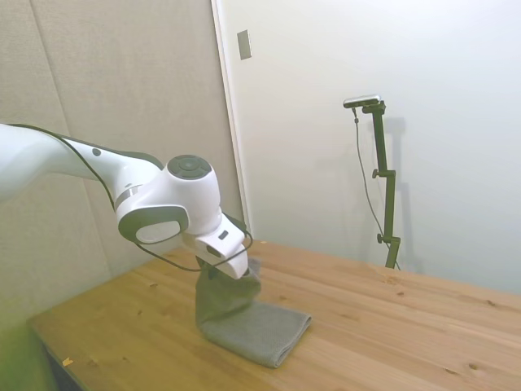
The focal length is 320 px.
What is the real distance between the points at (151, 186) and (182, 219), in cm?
7.2
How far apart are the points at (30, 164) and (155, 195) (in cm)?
16.3
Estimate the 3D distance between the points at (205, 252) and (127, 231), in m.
0.193
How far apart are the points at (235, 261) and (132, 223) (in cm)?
20.6
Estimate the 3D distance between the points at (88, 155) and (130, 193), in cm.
9.0
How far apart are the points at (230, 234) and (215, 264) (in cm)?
9.7
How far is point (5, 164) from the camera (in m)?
0.364
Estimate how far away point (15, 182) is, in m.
0.382
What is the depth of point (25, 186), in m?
0.408
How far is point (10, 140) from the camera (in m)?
0.379
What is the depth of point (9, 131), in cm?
39.0
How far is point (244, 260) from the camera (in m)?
0.628
